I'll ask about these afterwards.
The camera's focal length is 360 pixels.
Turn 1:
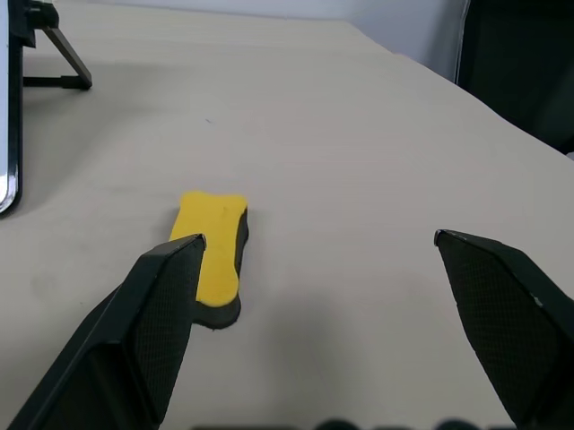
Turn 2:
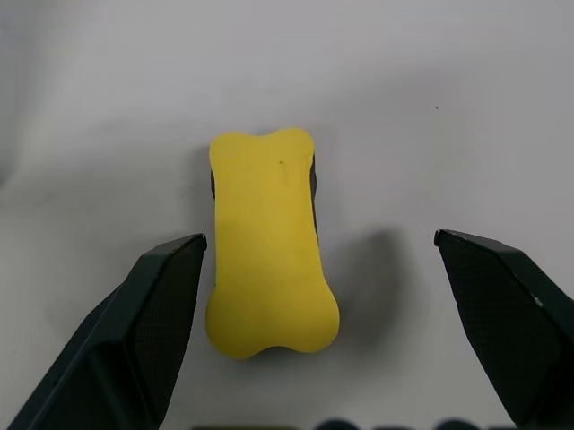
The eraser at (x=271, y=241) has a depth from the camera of 9.7 cm.
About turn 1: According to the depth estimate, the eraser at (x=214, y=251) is 14.7 cm from the camera.
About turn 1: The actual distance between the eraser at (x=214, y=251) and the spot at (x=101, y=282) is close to 5.0 cm.
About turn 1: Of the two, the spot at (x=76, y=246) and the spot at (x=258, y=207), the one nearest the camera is the spot at (x=76, y=246).
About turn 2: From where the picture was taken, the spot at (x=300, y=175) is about 10.5 cm away.
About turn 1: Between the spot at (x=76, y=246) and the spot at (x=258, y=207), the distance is 9.0 cm.
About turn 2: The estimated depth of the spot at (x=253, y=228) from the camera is 9.8 cm.
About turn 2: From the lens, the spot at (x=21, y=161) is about 11.9 cm away.
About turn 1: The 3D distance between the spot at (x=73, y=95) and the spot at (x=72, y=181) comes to 11.9 cm.
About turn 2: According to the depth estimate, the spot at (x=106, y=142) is 12.3 cm from the camera.
